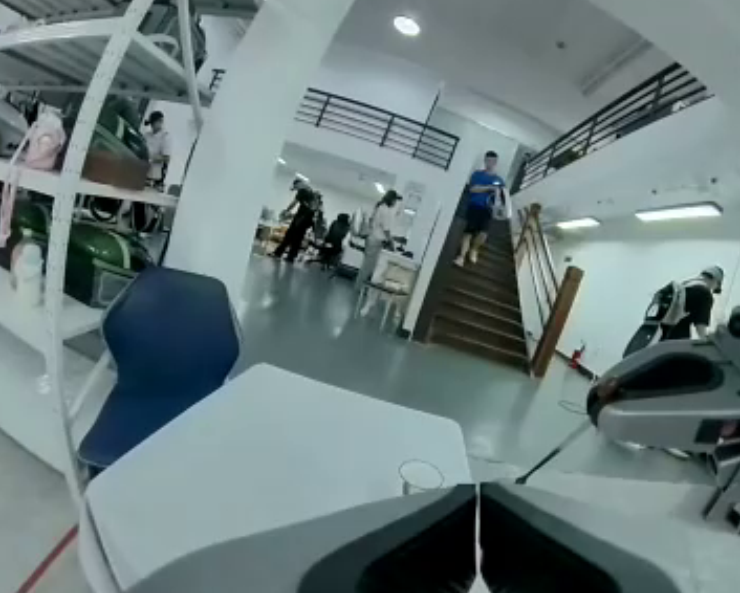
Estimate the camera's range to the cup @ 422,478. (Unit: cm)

47.6

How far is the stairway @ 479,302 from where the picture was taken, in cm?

362.5

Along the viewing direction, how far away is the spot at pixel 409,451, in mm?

703

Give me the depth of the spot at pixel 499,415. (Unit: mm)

1935

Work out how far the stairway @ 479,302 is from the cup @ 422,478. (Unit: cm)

338.1

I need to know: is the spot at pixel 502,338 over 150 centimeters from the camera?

Yes

